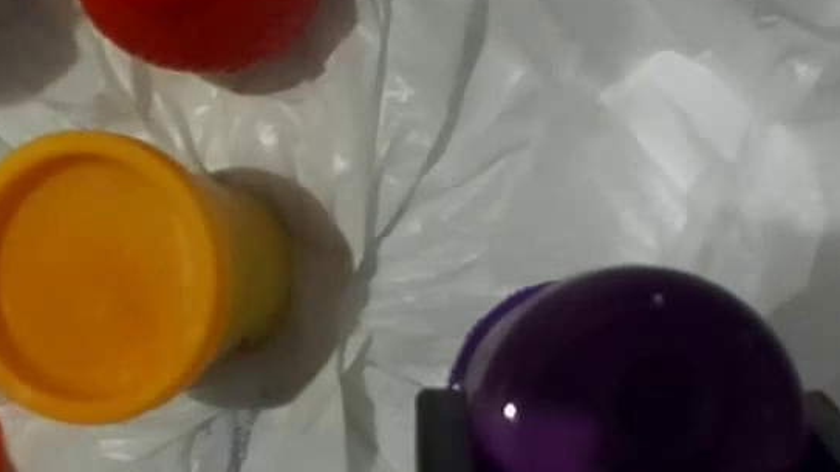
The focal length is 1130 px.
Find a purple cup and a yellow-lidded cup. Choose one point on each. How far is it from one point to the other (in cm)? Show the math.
Purple cup: at (624, 373), depth: about 14.9 cm
Yellow-lidded cup: at (122, 257), depth: about 19.3 cm
Gap across the image: about 7.9 cm
Depth gap = 19.3 - 14.9 = 4.4 cm
Total distance = sqrt(gap across the image^2 + depth gap^2) = sqrt(7.9^2 + 4.4^2) = 9.0 cm
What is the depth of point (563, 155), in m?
0.23
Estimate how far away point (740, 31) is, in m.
0.21
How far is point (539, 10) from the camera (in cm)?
21.7
